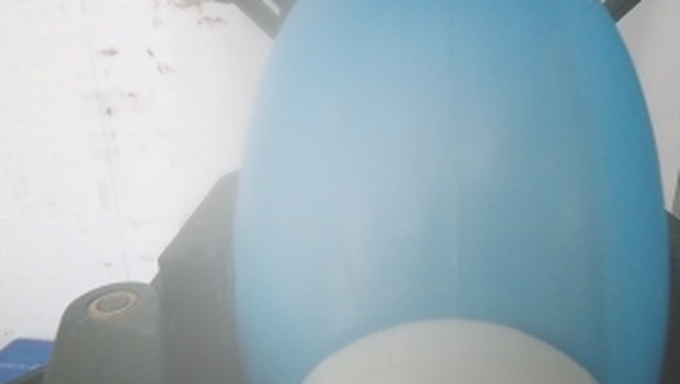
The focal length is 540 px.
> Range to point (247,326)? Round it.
About 3 inches
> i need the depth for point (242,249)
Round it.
About 3 inches
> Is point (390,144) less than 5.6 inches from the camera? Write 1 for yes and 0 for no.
1
